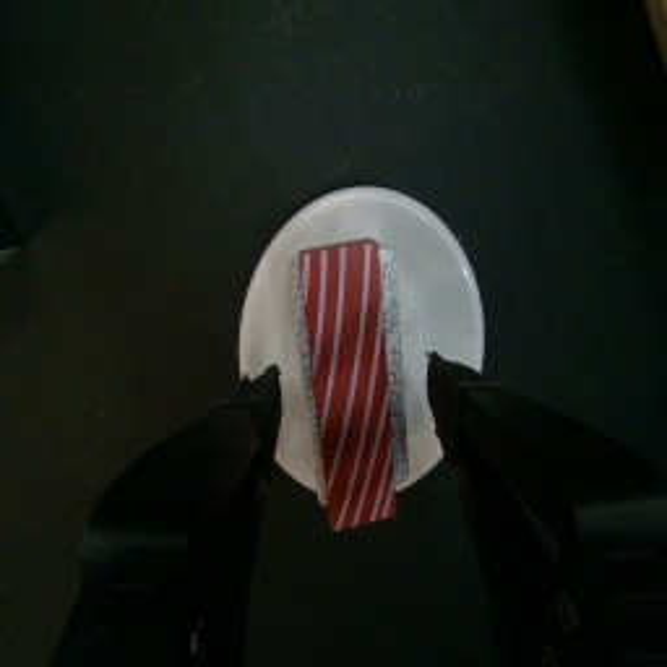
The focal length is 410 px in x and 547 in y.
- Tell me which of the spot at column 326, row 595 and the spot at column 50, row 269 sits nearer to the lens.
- the spot at column 50, row 269
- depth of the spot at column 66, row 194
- 204 mm
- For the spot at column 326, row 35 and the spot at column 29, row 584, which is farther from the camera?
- the spot at column 29, row 584
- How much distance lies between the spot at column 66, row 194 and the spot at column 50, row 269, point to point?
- 31 mm
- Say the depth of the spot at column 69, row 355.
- 217 mm
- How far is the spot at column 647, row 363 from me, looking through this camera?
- 232 mm
